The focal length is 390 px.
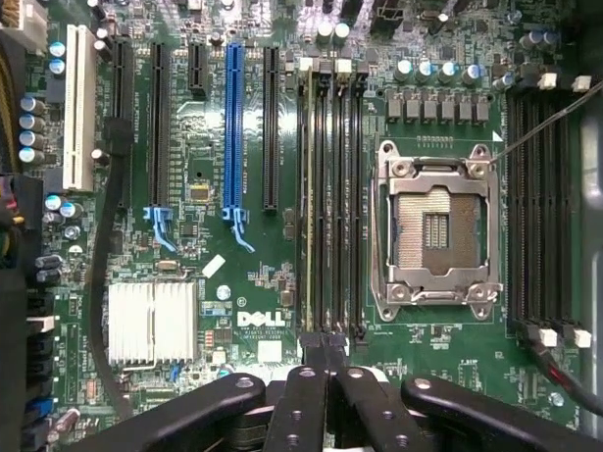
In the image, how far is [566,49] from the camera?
0.773ft

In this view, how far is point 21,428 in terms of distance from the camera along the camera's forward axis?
0.18m

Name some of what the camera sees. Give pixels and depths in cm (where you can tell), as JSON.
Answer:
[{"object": "motherboard", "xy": [280, 282], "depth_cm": 21.7}, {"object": "black cable", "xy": [98, 282]}, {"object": "empty processor socket", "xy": [436, 227], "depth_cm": 22.3}, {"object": "heat sink", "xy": [153, 322], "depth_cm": 20.5}, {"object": "thin wire", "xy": [560, 113]}]

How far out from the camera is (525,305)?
0.23m

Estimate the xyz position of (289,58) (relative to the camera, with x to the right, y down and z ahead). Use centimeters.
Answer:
(-0.7, -9.6, 22.1)

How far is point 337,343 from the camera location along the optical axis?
144 millimetres

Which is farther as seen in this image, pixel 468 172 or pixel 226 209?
pixel 468 172

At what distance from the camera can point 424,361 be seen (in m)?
0.22

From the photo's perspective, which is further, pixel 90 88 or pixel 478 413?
pixel 90 88

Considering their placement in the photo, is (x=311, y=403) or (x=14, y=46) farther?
(x=14, y=46)

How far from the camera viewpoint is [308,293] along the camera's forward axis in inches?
8.48

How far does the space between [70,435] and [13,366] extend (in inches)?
2.30

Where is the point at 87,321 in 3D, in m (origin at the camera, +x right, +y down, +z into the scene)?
(-0.117, 0.052, 0.208)

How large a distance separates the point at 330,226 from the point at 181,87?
0.12 meters

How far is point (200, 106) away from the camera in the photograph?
0.711 ft

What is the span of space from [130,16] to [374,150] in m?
0.16

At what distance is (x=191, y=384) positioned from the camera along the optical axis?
0.21 meters

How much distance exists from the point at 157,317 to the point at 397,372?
138mm
